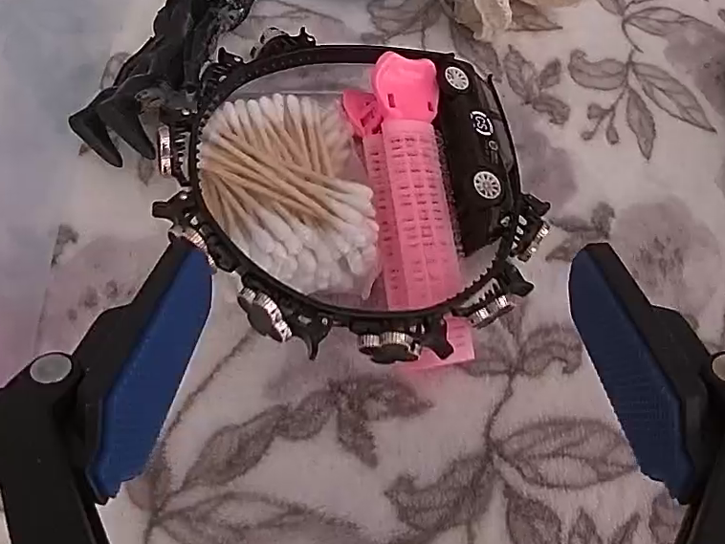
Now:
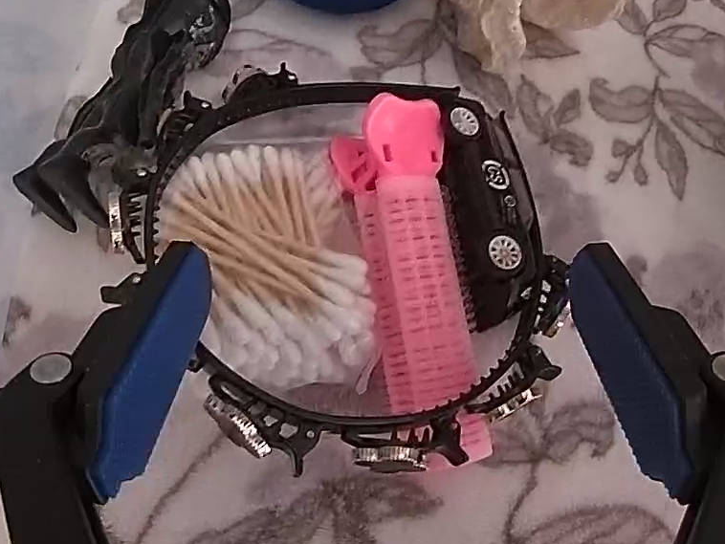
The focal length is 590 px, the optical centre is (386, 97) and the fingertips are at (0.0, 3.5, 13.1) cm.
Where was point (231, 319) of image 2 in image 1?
[258, 231]
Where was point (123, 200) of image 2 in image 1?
[171, 134]
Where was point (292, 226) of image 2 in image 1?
[309, 160]
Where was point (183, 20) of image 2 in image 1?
out of view
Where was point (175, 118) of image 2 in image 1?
[212, 69]
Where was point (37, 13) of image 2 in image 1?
out of view
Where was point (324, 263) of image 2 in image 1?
[337, 189]
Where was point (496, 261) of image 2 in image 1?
[480, 191]
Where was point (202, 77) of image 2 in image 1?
[232, 38]
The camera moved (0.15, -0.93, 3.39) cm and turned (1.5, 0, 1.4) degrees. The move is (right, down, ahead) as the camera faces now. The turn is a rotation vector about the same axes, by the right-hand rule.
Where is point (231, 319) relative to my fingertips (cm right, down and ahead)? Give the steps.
Same point in image 1: (258, 231)
Lens distortion: too large to triangulate
Depth by eye ≈ 13.3 cm
Right of the camera ≈ -3.8 cm
Down from the camera ≈ 5.4 cm
Offset = (right, down, depth) - fingertips = (-3.8, 5.4, 13.3) - (0.0, 3.5, 13.1) = (-3.8, 1.9, 0.2) cm
Between the fingers? no
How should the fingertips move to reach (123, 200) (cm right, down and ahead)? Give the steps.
Same point in image 1: (171, 134)
Lens distortion: too large to triangulate
Depth by eye ≈ 13.8 cm
Right of the camera ≈ -6.7 cm
Down from the camera ≈ 2.6 cm
Offset = (right, down, depth) - fingertips = (-6.7, 2.6, 13.8) - (0.0, 3.5, 13.1) = (-6.7, -0.9, 0.7) cm
Between the fingers? no
